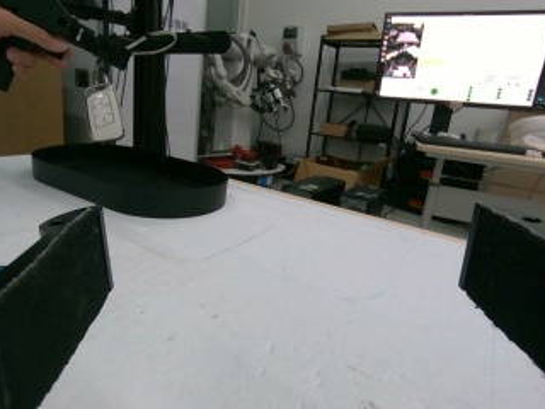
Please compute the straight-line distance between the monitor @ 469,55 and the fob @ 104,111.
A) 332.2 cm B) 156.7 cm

B) 156.7 cm

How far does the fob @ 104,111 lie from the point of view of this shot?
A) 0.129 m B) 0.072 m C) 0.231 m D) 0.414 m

D) 0.414 m

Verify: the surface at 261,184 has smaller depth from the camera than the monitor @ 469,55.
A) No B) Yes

A) No

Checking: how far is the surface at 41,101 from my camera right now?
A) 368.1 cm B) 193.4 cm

B) 193.4 cm

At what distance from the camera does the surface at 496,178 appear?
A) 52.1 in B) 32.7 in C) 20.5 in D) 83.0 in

D) 83.0 in

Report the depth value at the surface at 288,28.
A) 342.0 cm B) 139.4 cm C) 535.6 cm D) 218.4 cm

A) 342.0 cm

